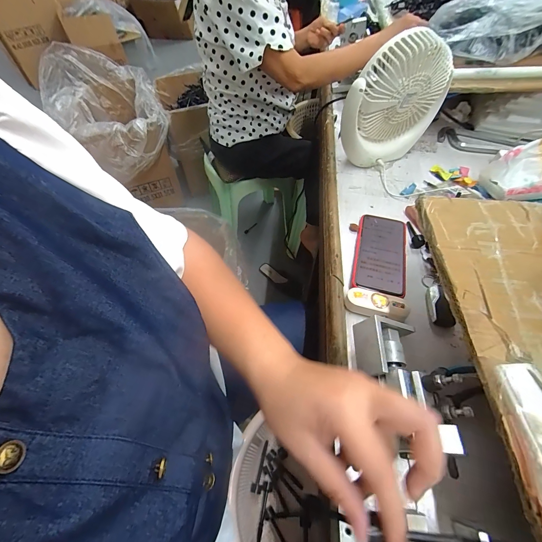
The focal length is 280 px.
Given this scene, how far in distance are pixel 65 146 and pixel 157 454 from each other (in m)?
0.228

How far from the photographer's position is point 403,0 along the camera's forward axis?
800 mm

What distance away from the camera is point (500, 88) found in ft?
1.773

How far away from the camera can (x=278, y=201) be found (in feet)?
5.207

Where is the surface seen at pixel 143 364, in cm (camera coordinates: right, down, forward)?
(-9.3, 6.8, 20.6)

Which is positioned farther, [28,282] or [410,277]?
[410,277]

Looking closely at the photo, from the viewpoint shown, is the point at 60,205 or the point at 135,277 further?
the point at 135,277

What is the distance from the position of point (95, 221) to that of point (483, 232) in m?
0.382

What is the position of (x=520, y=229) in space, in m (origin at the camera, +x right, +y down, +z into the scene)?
(0.285, -0.047, 0.321)

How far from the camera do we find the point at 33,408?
0.160 m

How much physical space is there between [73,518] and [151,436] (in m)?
0.055

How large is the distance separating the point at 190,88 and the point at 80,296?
151.4 cm

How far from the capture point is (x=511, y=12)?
0.542 meters

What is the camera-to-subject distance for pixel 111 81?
1.314 m

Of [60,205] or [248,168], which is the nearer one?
[60,205]

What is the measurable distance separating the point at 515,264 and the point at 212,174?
37.39 inches

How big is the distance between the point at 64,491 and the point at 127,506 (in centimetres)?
4.2

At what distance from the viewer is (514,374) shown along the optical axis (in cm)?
21.4

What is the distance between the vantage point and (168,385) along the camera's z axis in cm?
21.6

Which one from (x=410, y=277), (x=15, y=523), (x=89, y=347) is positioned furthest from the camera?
(x=410, y=277)

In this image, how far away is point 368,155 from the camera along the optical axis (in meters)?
0.563

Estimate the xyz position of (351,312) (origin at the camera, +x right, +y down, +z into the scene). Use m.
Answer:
(0.116, 0.060, 0.404)

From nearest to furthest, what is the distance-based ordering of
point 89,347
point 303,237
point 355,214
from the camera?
point 89,347
point 355,214
point 303,237
